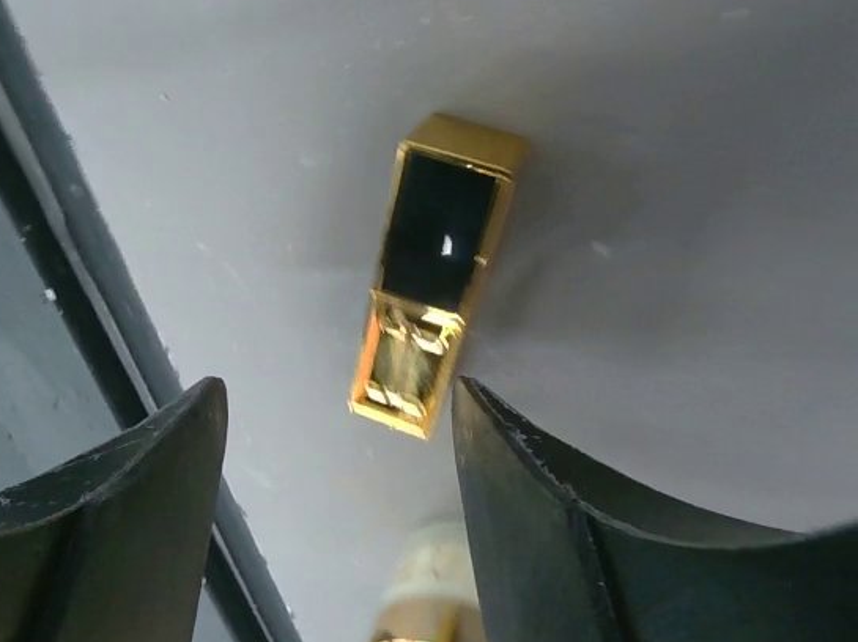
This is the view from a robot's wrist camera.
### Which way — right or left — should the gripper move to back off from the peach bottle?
left

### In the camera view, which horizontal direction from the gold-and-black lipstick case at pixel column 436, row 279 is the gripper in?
left

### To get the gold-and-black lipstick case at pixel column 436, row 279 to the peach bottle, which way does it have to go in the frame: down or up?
down

